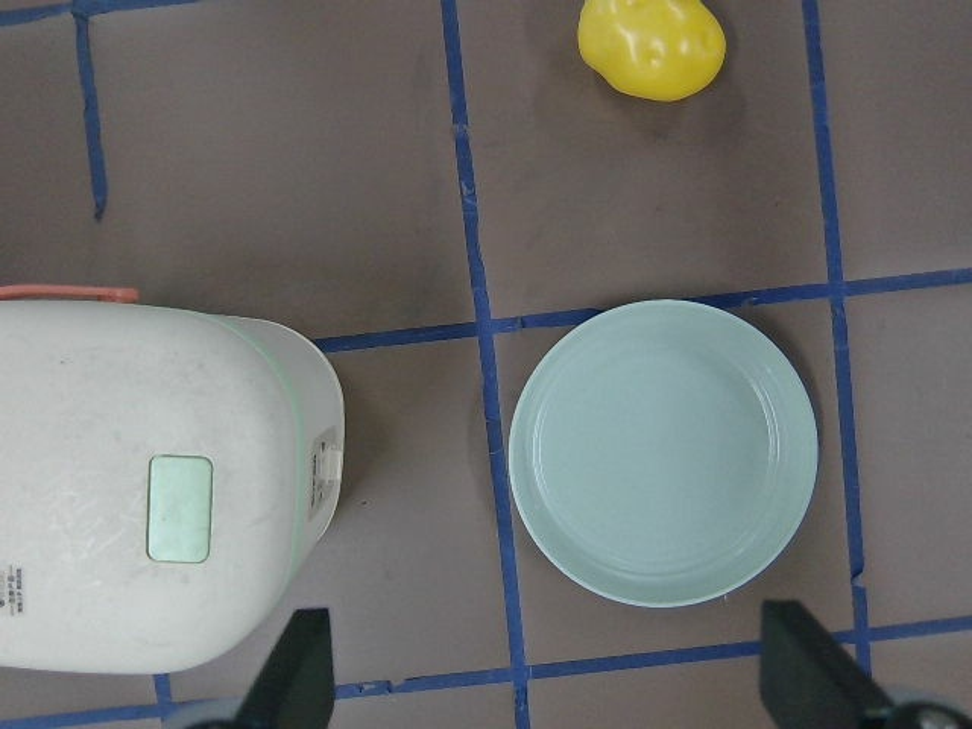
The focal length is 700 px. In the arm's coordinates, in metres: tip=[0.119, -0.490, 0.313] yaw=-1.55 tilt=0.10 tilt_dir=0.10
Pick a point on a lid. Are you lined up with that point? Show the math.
Lid: at (662, 436)
Where the gripper would land: (514, 457)
Gap right in the image ~ 0.100 m
Gap up in the image ~ 0.010 m
Image right, in the arm's axes = (cos(yaw), sin(yaw)) = (cos(-1.55), sin(-1.55)) = (0.021, -1.000)
Image up, in the arm's axes = (-sin(yaw), cos(yaw)) = (1.000, 0.021)
Move = gap right * image right + gap up * image up = 0.100 * (0.021, -1.000) + 0.010 * (1.000, 0.021) = (0.012, -0.100) m
New position = tip + move = (0.119, -0.490) + (0.012, -0.100) = (0.131, -0.590) m
Distance to move = sqrt(0.012**2 + (-0.100)**2) = 0.101 m
Lined up (within 0.02 m)? 0.101 >= 0.02, so no
